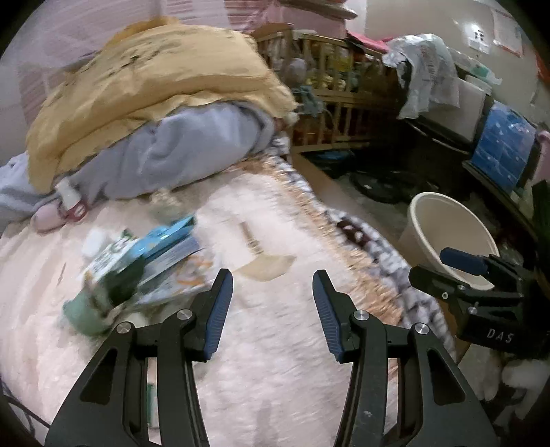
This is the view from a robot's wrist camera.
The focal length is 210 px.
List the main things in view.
Bed, folded bedding, crumpled wrappers, white bucket, wooden rack, black grippers
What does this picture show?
Black gripper fingers reach over a bed with a patterned cover, with crumpled wrappers on it and a white bucket off to the right.
Work out whether the point @ x=275, y=344 or the point @ x=268, y=266 is the more distant one.
The point @ x=268, y=266
Give the 3D distance separating the point @ x=268, y=266 and the point @ x=275, y=344. In cm, please. Round it.
Approx. 10 cm
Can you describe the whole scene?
A bed with a patterned cover fills much of the view, with a pile of crumpled wrappers on the left and folded yellow and grey-blue bedding at the back. To the right are a white bucket on the floor and a cluttered area with a wooden rack behind. Black gripper fingers reach in from the bottom and right edges.
